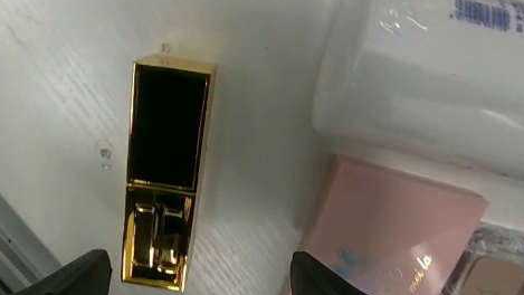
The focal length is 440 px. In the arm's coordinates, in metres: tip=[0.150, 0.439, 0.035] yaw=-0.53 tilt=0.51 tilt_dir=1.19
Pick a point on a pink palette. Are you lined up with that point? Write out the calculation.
Pink palette: at (401, 259)
Going straight down, the gripper lands at: (204, 239)
Error right in the image ≈ 0.070 m
Error up in the image ≈ -0.002 m
Image right, in the arm's axes = (cos(yaw), sin(yaw)) = (cos(-0.53), sin(-0.53)) = (0.863, -0.506)
Image up, in the arm's axes = (-sin(yaw), cos(yaw)) = (0.506, 0.863)
Move = error right × image right + error up × image up = 0.070 × (0.863, -0.506) + (-0.002) × (0.506, 0.863) = (0.059, -0.037) m
Goal = tip + move = (0.150, 0.439) + (0.059, -0.037) = (0.209, 0.402) m
Distance to move = √(0.059² + (-0.037)²) = 0.070 m
Lined up (within 0.02 m)? 0.070 ≥ 0.02, so no
